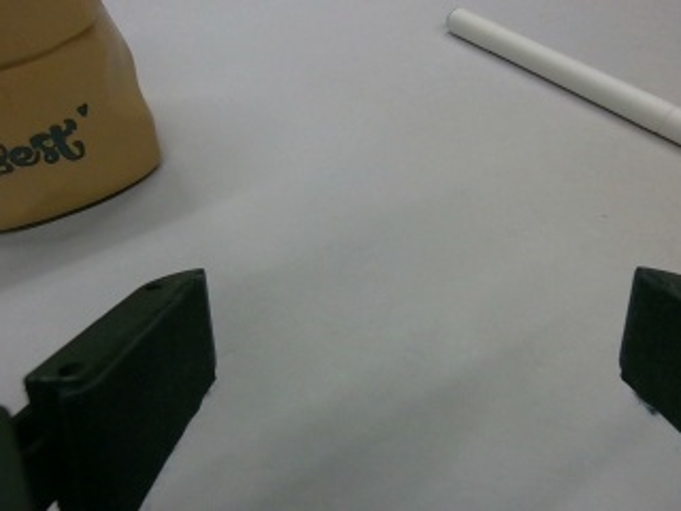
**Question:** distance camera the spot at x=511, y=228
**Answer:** Looks like 0.166m.

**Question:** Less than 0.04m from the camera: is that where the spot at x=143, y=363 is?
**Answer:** no

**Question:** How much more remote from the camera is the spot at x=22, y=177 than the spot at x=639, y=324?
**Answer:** I'd say 0.070m.

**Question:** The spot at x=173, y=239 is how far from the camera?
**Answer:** I'd say 0.169m.

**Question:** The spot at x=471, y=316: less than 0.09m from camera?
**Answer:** no

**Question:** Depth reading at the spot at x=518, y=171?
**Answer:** 0.184m.

